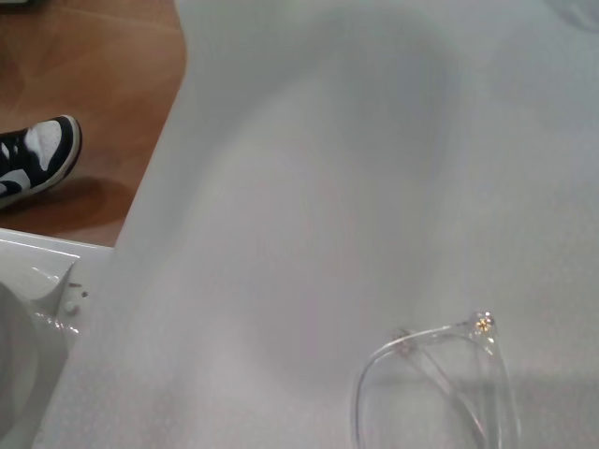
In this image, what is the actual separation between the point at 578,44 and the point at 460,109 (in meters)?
0.071

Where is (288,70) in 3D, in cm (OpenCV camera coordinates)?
(-0.8, -7.2, 26.0)

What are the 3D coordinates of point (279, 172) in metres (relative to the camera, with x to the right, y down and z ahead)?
(-0.011, -0.023, 0.240)

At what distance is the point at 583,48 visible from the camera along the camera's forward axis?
0.889 feet

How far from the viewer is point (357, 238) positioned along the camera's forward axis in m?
0.231

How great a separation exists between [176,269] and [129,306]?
0.071 feet

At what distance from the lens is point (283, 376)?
0.680ft

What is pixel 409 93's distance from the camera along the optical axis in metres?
0.258

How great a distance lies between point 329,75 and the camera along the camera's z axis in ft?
0.852

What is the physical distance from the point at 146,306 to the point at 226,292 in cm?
3.0

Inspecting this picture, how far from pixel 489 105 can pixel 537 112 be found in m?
0.022

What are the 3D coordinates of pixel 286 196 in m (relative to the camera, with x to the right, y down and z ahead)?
(-0.008, -0.013, 0.236)

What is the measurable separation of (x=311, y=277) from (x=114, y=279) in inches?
2.98

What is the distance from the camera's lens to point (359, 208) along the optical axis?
23.6 cm

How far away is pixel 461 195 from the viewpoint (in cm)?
24.0

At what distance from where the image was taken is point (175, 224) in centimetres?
22.9

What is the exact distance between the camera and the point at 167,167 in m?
0.238

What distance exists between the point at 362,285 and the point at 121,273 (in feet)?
0.308
